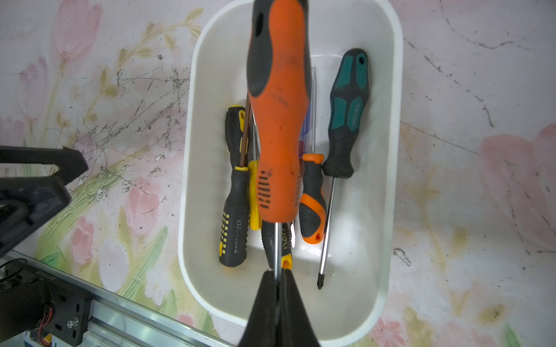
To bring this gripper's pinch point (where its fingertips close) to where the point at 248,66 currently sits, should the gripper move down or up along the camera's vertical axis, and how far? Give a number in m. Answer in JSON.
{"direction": "up", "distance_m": 0.088}

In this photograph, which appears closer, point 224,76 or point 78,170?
point 78,170

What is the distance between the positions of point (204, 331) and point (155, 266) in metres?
0.100

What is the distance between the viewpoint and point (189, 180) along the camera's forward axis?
0.174 meters

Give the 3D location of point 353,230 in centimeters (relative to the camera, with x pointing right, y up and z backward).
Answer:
(7.7, -5.6, -19.1)

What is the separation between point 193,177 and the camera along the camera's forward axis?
17.8cm

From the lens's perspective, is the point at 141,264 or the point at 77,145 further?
the point at 77,145

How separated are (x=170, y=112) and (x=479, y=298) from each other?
1.225 ft

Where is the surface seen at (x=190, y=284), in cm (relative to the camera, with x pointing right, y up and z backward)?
(-7.2, -9.2, -16.6)

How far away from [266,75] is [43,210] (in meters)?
0.124

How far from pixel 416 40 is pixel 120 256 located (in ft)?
1.420

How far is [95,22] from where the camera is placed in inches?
12.12

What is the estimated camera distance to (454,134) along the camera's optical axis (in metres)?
0.174

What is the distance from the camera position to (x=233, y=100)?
0.224m

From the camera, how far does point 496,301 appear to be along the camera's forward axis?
0.163 metres

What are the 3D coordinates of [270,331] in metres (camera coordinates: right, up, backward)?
(-0.001, -0.047, -0.061)

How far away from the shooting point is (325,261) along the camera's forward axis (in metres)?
0.186

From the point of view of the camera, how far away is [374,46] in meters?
0.160

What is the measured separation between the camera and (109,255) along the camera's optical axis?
0.284m

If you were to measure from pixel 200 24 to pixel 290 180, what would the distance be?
27.3 cm

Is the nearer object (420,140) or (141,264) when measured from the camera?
(420,140)

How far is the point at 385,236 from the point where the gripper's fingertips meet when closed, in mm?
78

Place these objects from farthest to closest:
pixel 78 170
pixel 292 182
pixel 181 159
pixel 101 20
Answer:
pixel 101 20
pixel 181 159
pixel 78 170
pixel 292 182

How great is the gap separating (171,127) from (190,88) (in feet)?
0.362

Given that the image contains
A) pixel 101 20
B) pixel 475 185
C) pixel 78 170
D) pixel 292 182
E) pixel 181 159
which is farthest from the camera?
pixel 101 20

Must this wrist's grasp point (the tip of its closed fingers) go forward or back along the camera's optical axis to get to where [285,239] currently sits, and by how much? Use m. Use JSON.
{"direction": "forward", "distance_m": 0.088}

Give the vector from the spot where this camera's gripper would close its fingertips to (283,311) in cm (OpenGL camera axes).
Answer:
(0.2, 0.3, 2.6)
